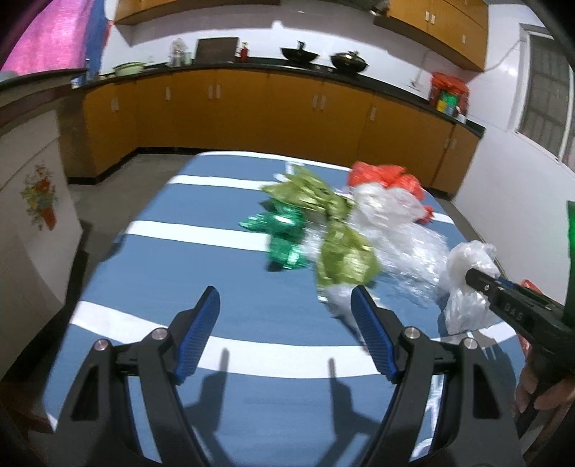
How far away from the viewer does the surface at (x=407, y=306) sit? Roughly 195 mm from the viewpoint.
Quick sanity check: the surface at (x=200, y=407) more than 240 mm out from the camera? no
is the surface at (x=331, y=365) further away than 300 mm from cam no
